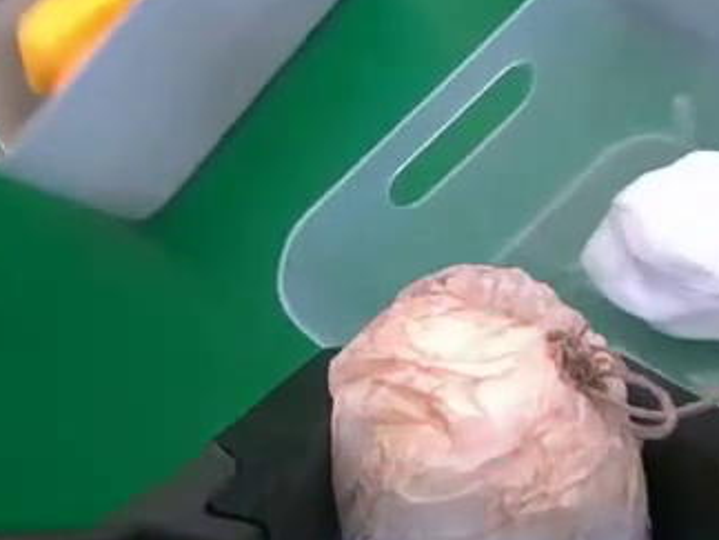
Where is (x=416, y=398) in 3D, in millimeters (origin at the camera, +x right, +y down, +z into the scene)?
(7, 15, 84)

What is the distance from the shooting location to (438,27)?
31.5 cm

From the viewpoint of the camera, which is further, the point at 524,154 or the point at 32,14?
the point at 32,14

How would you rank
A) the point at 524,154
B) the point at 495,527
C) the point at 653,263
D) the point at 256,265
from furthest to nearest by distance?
the point at 256,265 > the point at 524,154 > the point at 653,263 > the point at 495,527

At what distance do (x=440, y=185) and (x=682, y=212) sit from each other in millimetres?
72

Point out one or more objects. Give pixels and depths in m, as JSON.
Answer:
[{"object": "papery white garlic bulb", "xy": [484, 452], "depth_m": 0.079}]

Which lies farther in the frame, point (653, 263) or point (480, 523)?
point (653, 263)

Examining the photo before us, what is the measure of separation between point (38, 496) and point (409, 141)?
242 millimetres

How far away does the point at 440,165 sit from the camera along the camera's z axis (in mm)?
230

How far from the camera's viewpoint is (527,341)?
0.288 ft

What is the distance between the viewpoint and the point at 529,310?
94 millimetres

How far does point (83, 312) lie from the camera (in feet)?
1.17

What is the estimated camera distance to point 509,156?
0.23 m

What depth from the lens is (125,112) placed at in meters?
0.30

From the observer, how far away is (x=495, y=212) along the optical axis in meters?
0.24

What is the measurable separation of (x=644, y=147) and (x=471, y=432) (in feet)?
0.65

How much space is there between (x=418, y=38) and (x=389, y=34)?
1.6 cm

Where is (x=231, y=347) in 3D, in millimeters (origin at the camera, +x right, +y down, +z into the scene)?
(-52, 32, 307)
